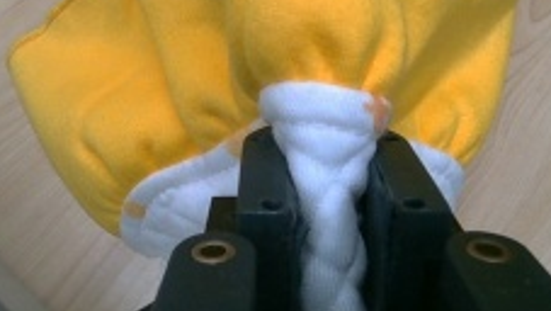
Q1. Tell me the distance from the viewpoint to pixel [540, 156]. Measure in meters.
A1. 0.291 m

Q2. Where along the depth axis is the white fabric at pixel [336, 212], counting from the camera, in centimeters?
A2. 8.7 cm

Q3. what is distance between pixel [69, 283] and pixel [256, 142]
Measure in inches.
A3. 8.7 in

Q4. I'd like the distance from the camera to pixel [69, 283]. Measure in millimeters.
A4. 278 mm

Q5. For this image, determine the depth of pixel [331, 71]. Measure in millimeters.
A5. 85 mm

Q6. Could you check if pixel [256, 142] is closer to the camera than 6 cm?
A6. no

